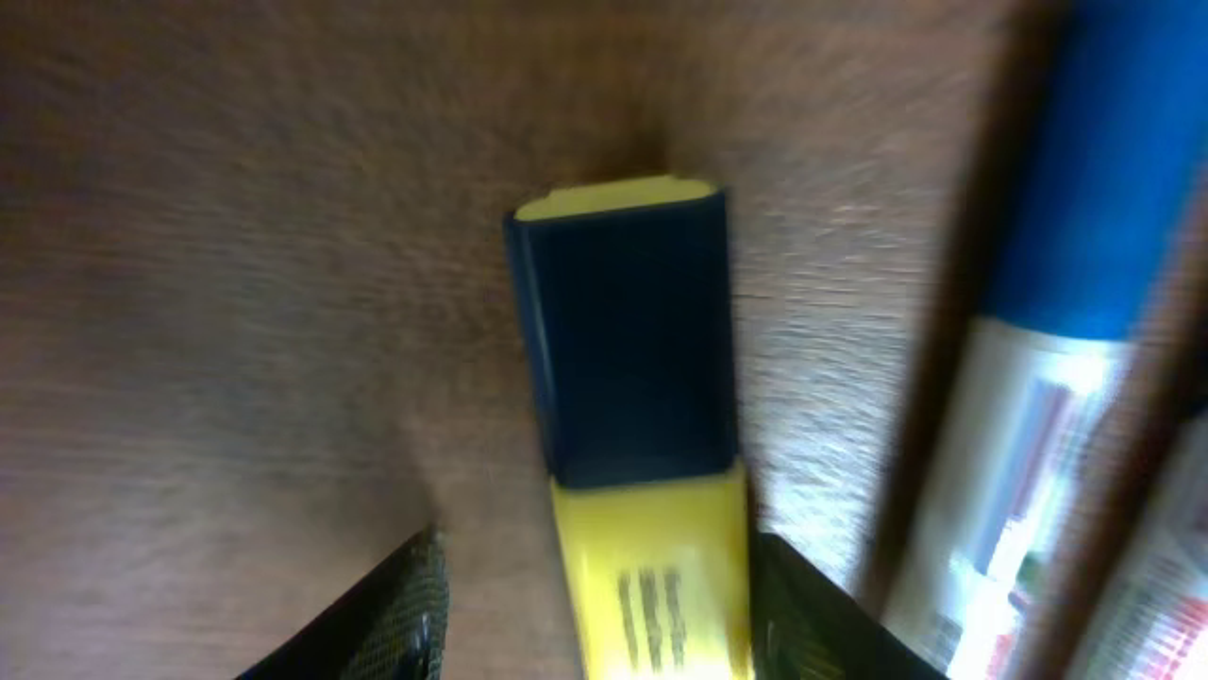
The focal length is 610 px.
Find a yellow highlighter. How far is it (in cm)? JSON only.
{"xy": [618, 254], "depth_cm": 6.5}
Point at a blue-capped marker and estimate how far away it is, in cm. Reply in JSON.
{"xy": [1122, 133], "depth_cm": 6.5}
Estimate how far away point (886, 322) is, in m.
0.085
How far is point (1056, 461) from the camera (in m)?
0.077
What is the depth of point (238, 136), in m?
0.077
